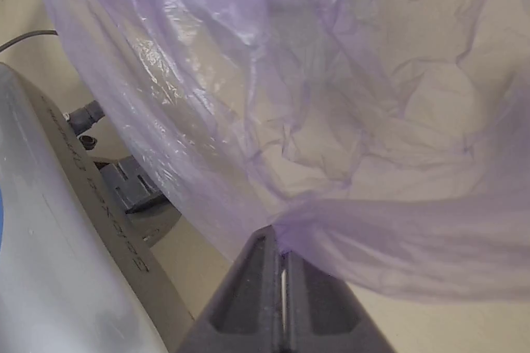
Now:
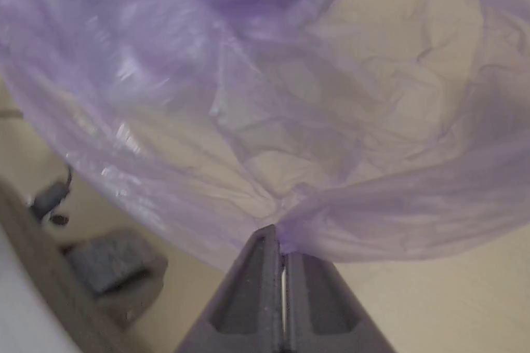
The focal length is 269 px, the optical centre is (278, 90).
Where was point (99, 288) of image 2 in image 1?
[129, 204]
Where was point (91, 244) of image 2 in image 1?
[122, 165]
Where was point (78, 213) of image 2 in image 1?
[106, 138]
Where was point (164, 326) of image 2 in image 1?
[175, 254]
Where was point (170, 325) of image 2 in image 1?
[180, 253]
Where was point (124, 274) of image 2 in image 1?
[153, 193]
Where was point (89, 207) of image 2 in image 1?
[117, 133]
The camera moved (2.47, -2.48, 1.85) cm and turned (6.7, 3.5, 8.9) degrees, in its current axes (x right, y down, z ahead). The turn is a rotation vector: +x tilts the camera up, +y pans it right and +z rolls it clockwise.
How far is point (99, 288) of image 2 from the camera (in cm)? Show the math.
Match in image 1: (129, 204)
Lens distortion: too large to triangulate
Depth: about 17.2 cm
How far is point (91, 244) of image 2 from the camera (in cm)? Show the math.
Match in image 1: (122, 165)
Lens distortion: too large to triangulate
Depth: about 20.3 cm
